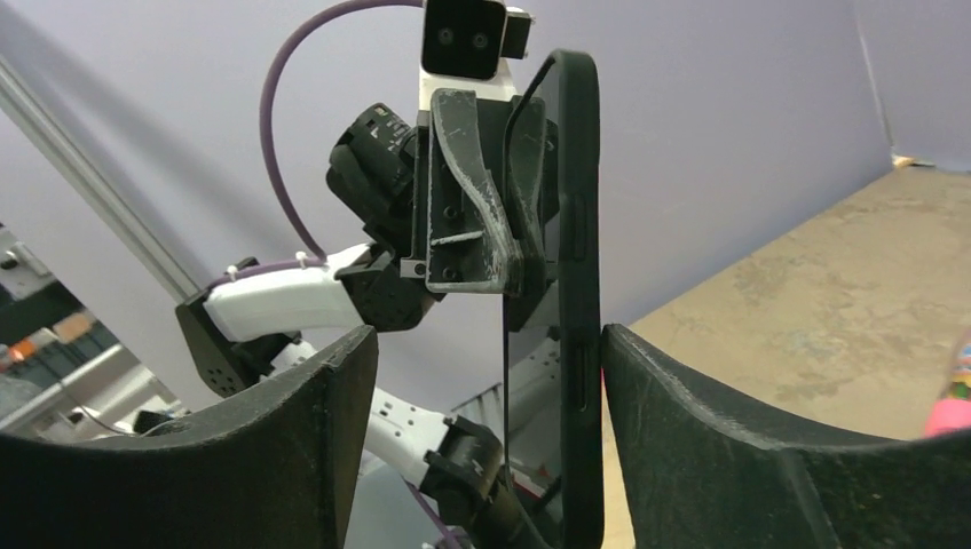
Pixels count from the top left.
the phone @ x=551, y=315 z distance from camera (centimetres) ... 14
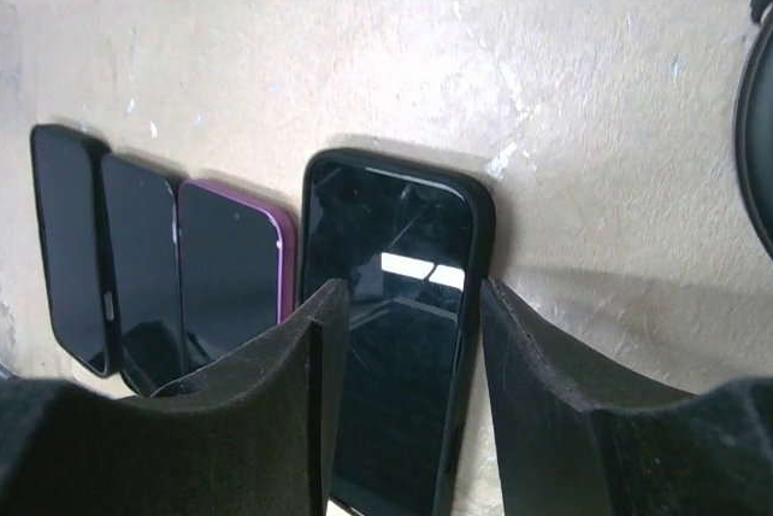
the black phone @ x=68, y=153 z distance from camera (centimetres) ... 29
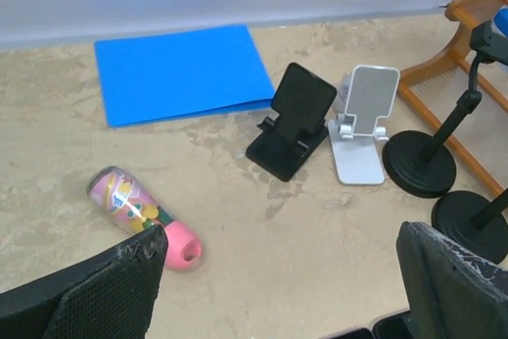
the black stand @ x=293, y=135 z distance from camera (centimetres) ... 53
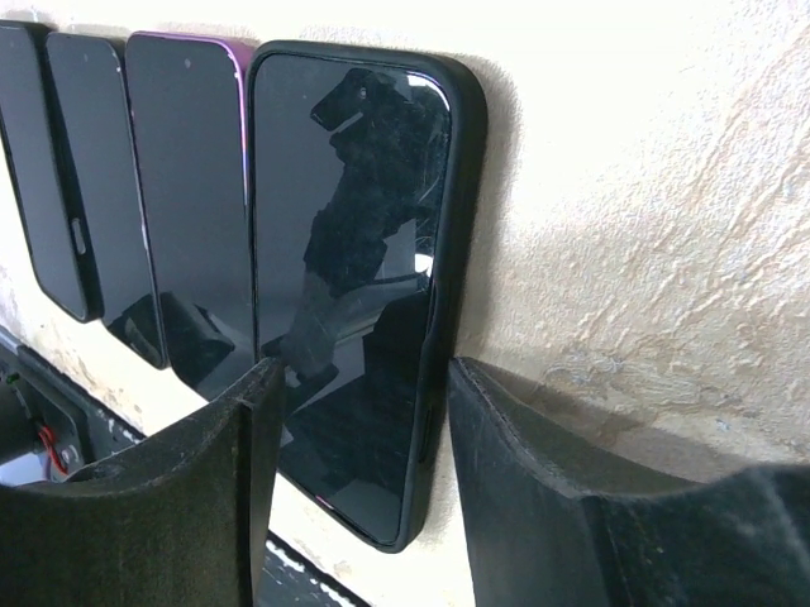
the black phone @ x=84, y=56 z distance from camera (centimetres) ... 22
